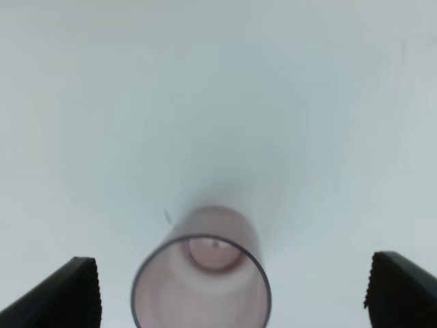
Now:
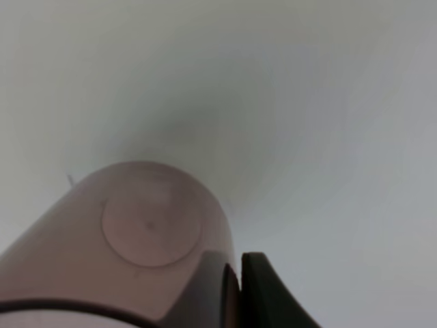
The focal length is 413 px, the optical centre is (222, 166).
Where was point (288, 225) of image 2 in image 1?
[307, 249]
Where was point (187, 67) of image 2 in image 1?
[241, 152]
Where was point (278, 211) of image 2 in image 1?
[300, 239]
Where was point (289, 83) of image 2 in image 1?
[302, 159]
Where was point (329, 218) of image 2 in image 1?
[333, 243]
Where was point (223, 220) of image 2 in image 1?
[264, 246]
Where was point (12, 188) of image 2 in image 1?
[134, 226]
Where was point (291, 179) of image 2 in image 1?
[307, 218]
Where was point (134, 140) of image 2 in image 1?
[209, 195]
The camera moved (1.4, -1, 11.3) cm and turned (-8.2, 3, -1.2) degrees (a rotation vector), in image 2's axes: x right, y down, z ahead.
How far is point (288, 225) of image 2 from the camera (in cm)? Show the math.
Match in image 1: (307, 249)
Lens distortion: small
Corrected for the turn = (307, 249) rotated by (8.2, -3, 1.2) degrees = (282, 190)
Parallax in y = 190 - 225 = -35 px
Pixels from centre = 190 - 166 = 24 px
Depth = (focal length · move down - pixels from centre · move ahead) / parallax = (413 · (-1) - 24 · 11.3) / (-35) = (-413 - 271.2) / (-35) = -684.2 / (-35) = 19.5 cm
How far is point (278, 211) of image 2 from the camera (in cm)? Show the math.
Match in image 1: (300, 239)
Lens distortion: small
Corrected for the turn = (300, 239) rotated by (8.2, -3, 1.2) degrees = (276, 180)
Parallax in y = 180 - 211 = -31 px
Pixels from centre = 180 - 166 = 14 px
Depth = (focal length · move down - pixels from centre · move ahead) / parallax = (413 · (-1) - 14 · 11.3) / (-31) = (-413 - 158.2) / (-31) = -571.2 / (-31) = 18.4 cm
